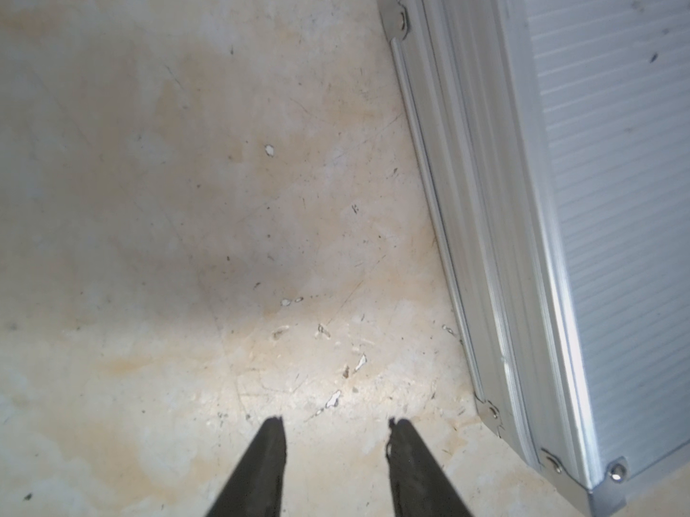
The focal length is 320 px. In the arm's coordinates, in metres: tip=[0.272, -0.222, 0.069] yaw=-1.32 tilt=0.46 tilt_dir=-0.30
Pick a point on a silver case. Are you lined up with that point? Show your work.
Silver case: pixel (652, 192)
Where the gripper would land: (292, 343)
Gap right in the image: about 0.112 m
Gap up in the image: about 0.062 m
Image right, in the arm's axes = (cos(yaw), sin(yaw)) = (cos(-1.32), sin(-1.32)) = (0.248, -0.969)
Image up, in the arm's axes = (-sin(yaw), cos(yaw)) = (0.969, 0.248)
Move = gap right * image right + gap up * image up = 0.112 * (0.248, -0.969) + 0.062 * (0.969, 0.248) = (0.088, -0.093) m
New position = tip + move = (0.272, -0.222) + (0.088, -0.093) = (0.360, -0.315) m
Length of the move = sqrt(0.088^2 + (-0.093)^2) = 0.128 m
Lined up (within 0.02 m)? 0.128 >= 0.02, so no
